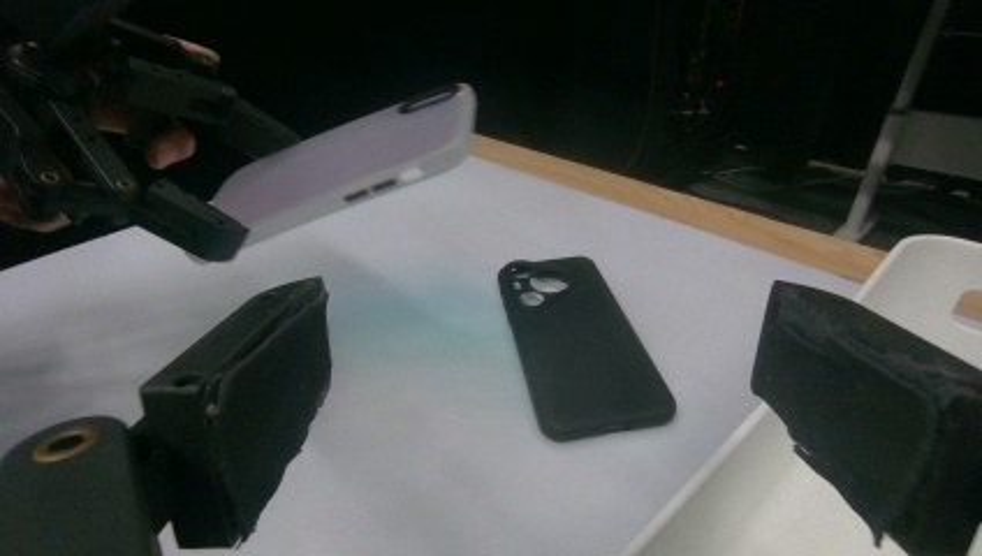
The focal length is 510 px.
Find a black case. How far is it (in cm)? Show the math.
Pixel: (587, 348)
Endpoints: (522, 362), (633, 330)
Apparent size = sqrt((633 - 522)^2 + (362 - 330)^2) = 116 px
Real size ≈ 7.6 cm
Depth = focal length * real size / apparent size = 510 * 7.6 / 116 = 33.4 cm
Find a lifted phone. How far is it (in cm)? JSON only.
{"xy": [348, 163], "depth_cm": 22.3}
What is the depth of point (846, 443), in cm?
7.4
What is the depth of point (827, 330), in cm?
7.6
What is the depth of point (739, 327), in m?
0.334
